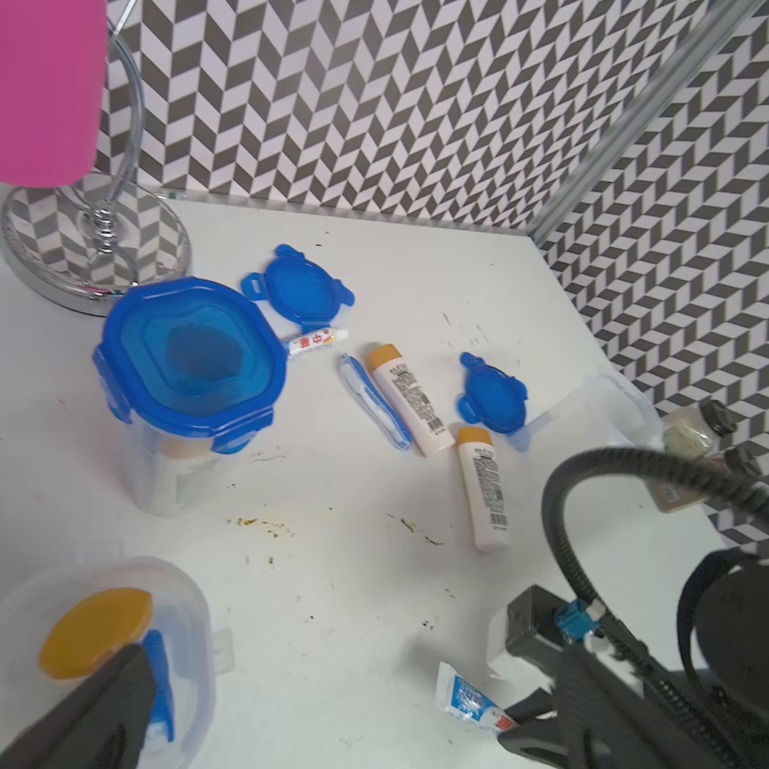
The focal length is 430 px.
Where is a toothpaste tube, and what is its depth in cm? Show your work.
Location: (456, 695)
Endpoints: (437, 680), (499, 732)
Apparent size = √((499 − 437)² + (732 − 680)²) = 81 px
True size ≈ 5.4 cm
Depth = focal length × true size ÷ apparent size = 430 × 5.4 ÷ 81 = 28.7 cm
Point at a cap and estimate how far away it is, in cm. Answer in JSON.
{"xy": [473, 434], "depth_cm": 45.2}
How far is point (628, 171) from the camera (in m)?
0.686
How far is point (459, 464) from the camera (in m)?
0.451
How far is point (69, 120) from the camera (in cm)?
18.8
